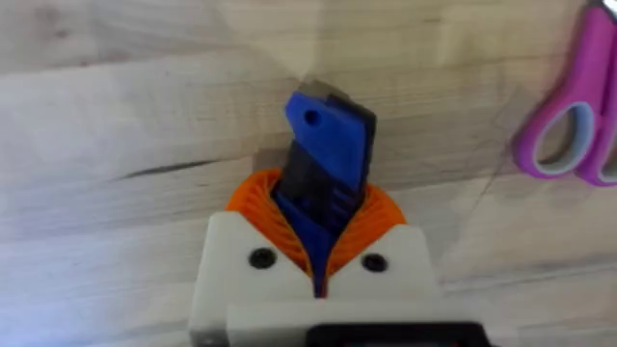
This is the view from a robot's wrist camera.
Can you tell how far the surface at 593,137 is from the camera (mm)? Close to 202 millimeters.
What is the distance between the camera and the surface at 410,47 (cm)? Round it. 19 centimeters or so.
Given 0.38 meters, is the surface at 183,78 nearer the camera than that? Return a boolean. true
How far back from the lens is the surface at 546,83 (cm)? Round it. That's 21 centimeters.
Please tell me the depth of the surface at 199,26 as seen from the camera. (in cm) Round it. The surface at 199,26 sits about 18 centimeters away.
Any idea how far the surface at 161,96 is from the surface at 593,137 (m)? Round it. My estimate is 0.24 meters.
